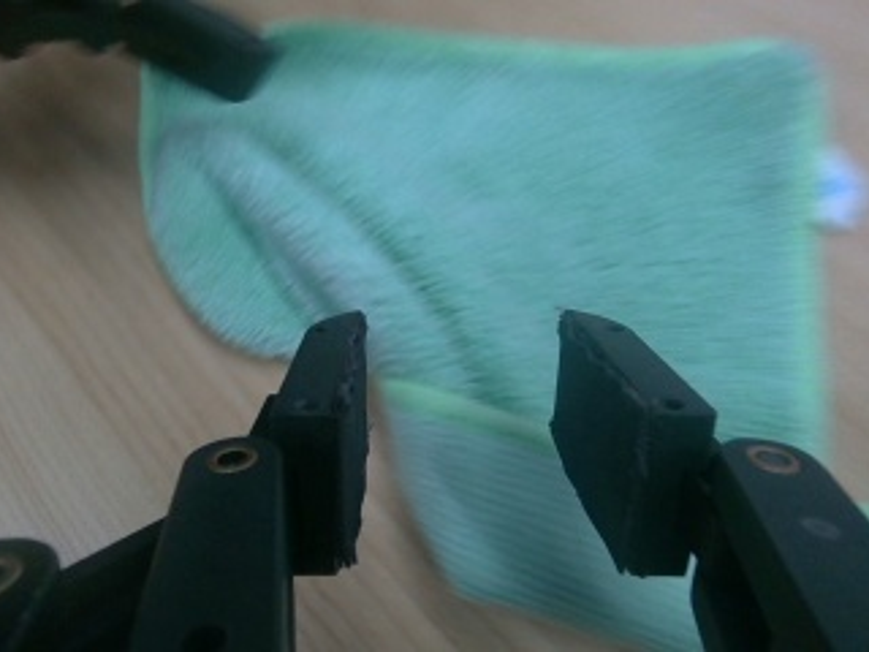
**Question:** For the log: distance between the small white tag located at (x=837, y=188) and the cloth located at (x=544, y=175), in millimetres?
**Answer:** 96 mm

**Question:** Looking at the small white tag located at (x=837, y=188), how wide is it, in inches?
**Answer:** 0.6 in

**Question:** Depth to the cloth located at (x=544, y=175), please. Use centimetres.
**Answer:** 20.5 cm

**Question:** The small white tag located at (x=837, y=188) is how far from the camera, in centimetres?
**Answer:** 19.4 cm

